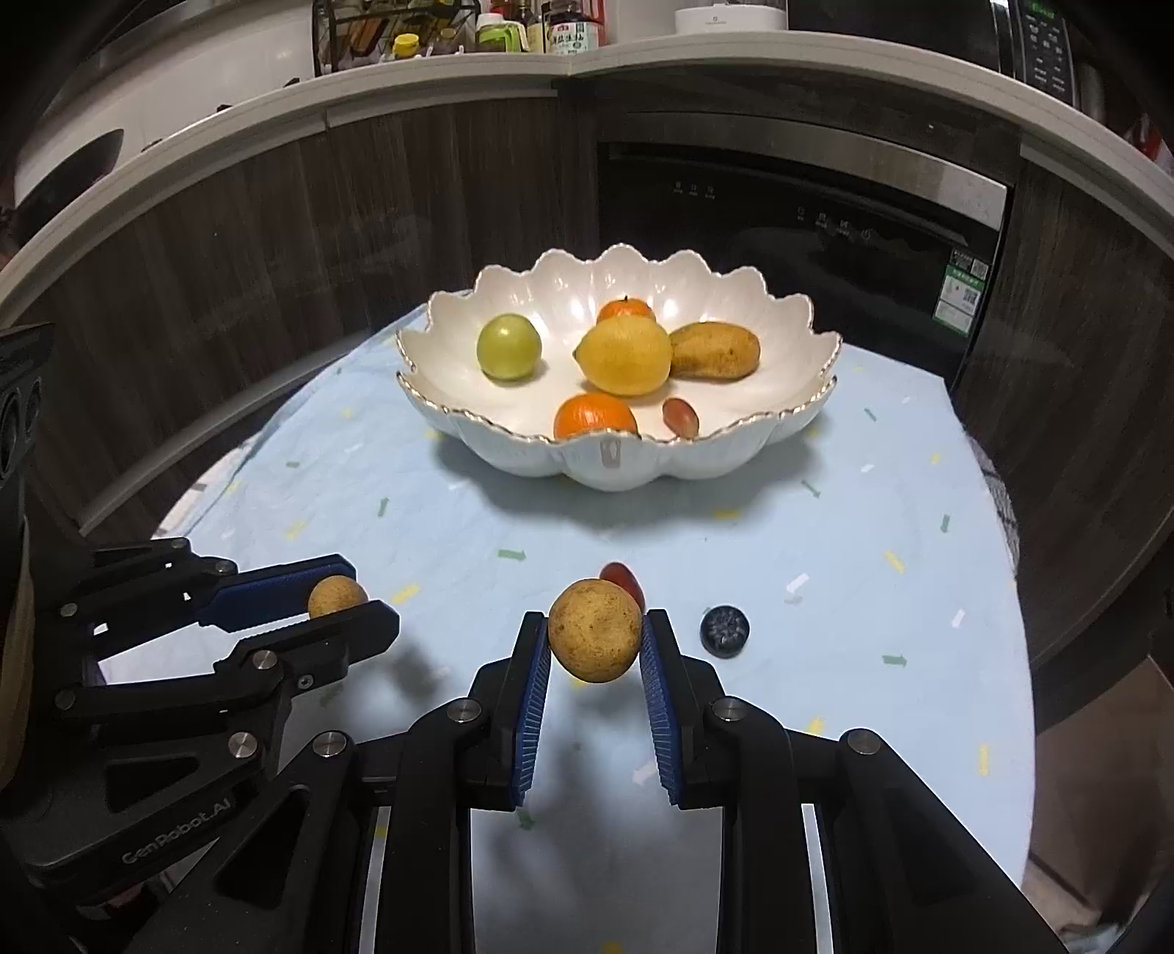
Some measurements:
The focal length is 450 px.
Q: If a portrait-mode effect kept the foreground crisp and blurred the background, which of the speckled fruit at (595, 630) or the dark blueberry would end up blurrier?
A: The dark blueberry.
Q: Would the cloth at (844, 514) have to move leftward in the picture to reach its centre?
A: Yes.
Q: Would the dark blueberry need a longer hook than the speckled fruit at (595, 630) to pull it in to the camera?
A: Yes.
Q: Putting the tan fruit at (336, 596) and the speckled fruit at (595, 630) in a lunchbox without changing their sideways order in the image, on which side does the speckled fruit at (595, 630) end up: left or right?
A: Right.
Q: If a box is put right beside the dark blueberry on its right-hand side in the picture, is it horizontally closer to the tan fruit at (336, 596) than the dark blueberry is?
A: No.
